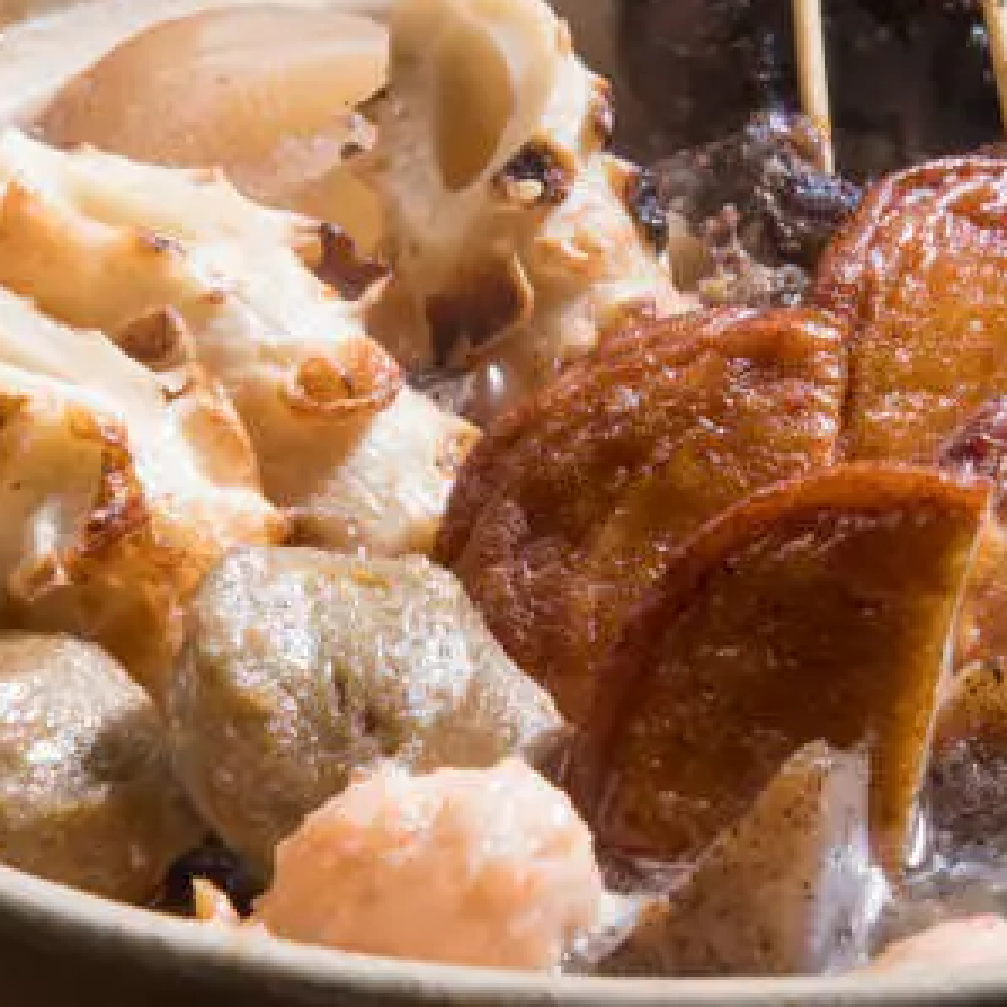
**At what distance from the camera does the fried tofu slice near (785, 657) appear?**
Maybe 404 mm.

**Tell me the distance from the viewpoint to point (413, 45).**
Depth: 494 mm.

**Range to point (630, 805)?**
406 mm.

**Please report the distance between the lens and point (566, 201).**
The depth is 483 mm.

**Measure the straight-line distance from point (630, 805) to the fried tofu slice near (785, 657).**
They're about 25 mm apart.

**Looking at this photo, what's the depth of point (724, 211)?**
511 mm or so.

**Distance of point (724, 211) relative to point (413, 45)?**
Best guess: 52 mm.

